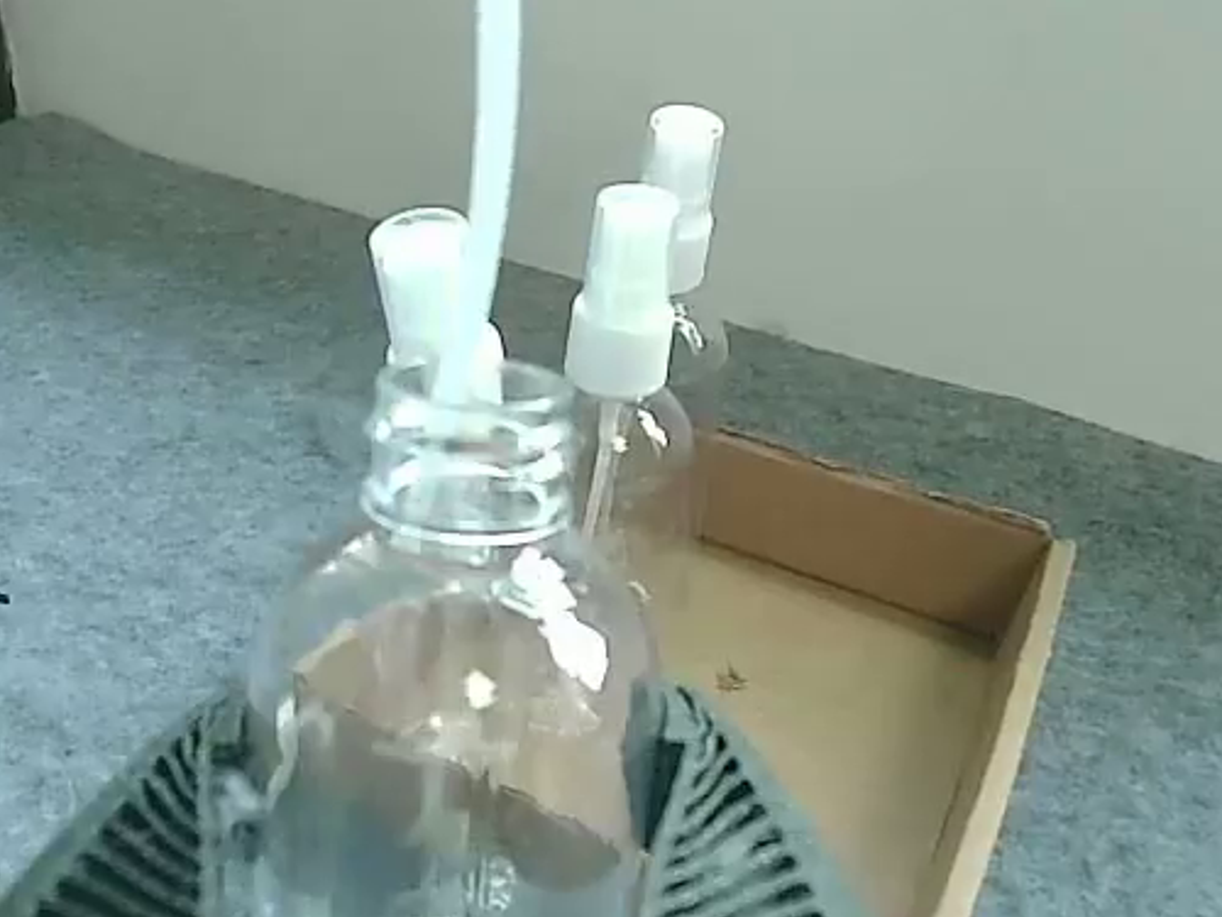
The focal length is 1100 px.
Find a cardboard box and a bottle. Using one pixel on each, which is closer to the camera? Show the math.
Cardboard box: pixel (863, 617), depth ≈ 33.5 cm
Bottle: pixel (450, 734), depth ≈ 10.3 cm
Compare the depths: 10.3 < 33.5
Answer: bottle
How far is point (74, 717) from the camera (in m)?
0.295
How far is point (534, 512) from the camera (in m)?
0.100
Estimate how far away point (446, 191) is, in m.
0.562
